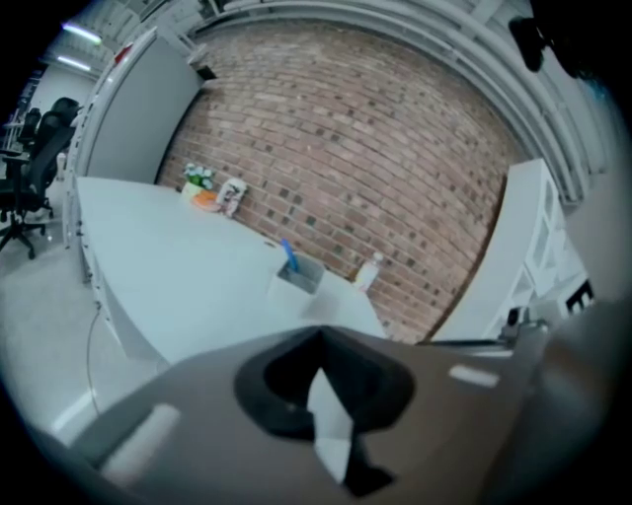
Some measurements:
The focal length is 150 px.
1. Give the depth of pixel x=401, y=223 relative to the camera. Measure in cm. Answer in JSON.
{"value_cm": 64.6}
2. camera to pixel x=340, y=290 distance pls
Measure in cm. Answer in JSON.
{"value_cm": 52.9}
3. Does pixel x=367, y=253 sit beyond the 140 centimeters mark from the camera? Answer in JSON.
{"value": false}
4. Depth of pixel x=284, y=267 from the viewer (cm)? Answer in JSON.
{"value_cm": 31.2}
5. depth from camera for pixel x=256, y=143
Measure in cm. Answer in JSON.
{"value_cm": 63.9}
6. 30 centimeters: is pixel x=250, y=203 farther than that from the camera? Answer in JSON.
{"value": true}
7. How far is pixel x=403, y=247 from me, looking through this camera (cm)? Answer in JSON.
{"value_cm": 66.4}
